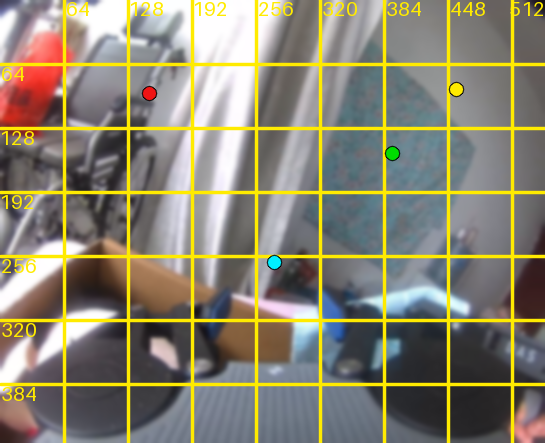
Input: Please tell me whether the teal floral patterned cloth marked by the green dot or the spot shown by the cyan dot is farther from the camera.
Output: The teal floral patterned cloth marked by the green dot.
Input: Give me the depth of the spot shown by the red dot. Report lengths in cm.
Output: 77.6 centimeters.
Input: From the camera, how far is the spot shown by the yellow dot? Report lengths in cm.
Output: 119.1 centimeters.
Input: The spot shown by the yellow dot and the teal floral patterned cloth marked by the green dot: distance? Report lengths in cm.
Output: 73.4 centimeters.
